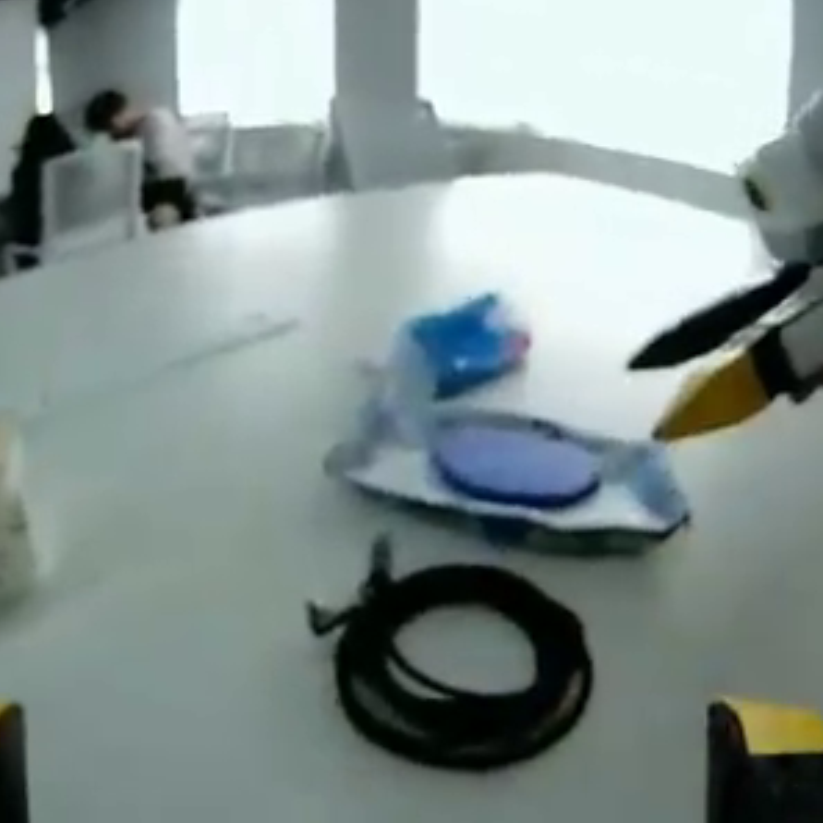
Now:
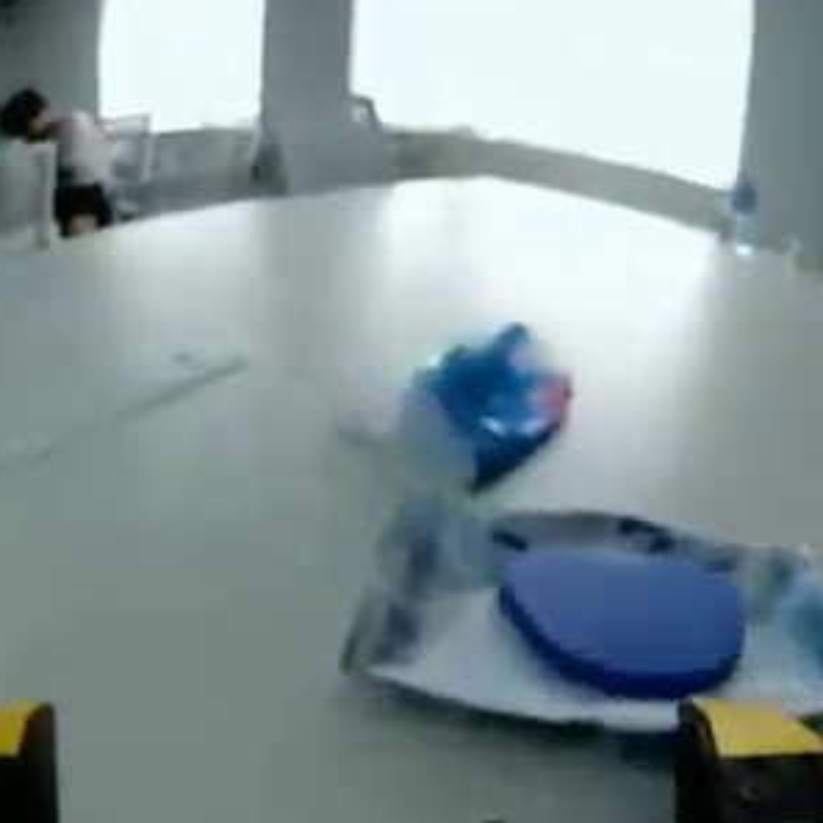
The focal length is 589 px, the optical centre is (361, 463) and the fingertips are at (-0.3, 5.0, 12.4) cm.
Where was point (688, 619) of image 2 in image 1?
[554, 470]
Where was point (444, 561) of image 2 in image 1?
[399, 430]
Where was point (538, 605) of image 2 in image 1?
[453, 456]
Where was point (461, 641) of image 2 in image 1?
[401, 469]
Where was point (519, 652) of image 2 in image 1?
[435, 477]
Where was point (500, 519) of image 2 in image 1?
[446, 413]
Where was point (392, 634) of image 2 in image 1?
[357, 459]
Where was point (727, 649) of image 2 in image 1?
[580, 489]
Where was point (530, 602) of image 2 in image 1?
[448, 454]
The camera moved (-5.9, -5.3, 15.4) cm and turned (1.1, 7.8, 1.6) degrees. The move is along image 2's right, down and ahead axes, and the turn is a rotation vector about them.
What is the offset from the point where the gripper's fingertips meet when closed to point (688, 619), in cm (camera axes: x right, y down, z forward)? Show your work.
In image 1: (554, 470)
Lens distortion: too large to triangulate
Depth ≈ 20.0 cm
Right of the camera ≈ 12.9 cm
Down from the camera ≈ 6.1 cm
From the fingertips = (right, down, depth) − fingertips = (12.9, 6.1, 20.0) − (-0.3, 5.0, 12.4) = (13.2, 1.1, 7.6) cm
If I closed now, would that point be between the fingertips? no
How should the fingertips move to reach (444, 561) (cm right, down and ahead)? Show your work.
In image 1: (399, 430)
Lens distortion: small
Without the rotation = (399, 430) rotated by (-1.1, -7.8, -1.6) degrees = (318, 441)
Parallax in x = 318 − 444 = -126 px
Pixels from centre = 318 − 361 = -43 px
Depth = (focal length × move right − pixels from centre × move ahead) / parallax = (589 × (-5.9) − (-43) × 15.4) / (-126) = (-3475.1 − (-662.2)) / (-126) = -2812.9 / (-126) = 22.3 cm
Right of the camera = (x − centre x) × depth / focal length = (444 − 361) × 22.3 / 589 = 3.1 cm
Down from the camera = (y − centre y) × depth / focal length = (561 − 463) × 22.3 / 589 = 3.7 cm
From the fingertips = (right, down, depth) − fingertips = (3.1, 3.7, 22.3) − (-0.3, 5.0, 12.4) = (3.4, -1.3, 9.9) cm
If I closed now, would that point be between the fingertips? no
